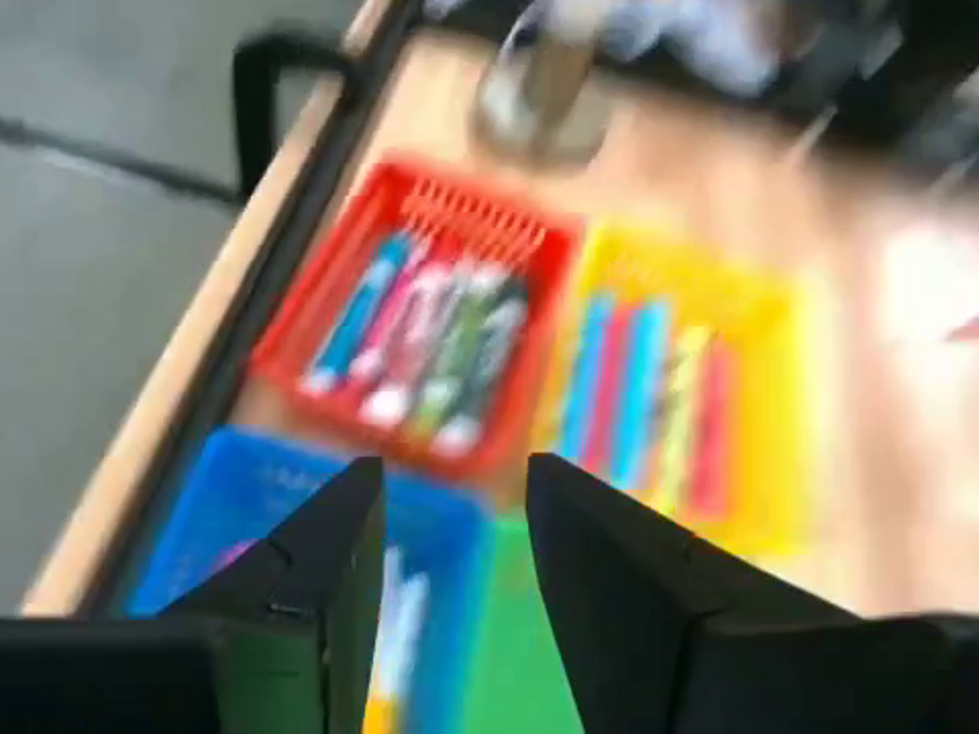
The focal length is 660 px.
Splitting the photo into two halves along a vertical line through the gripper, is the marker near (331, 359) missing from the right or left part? right
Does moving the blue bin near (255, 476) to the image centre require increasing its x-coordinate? yes
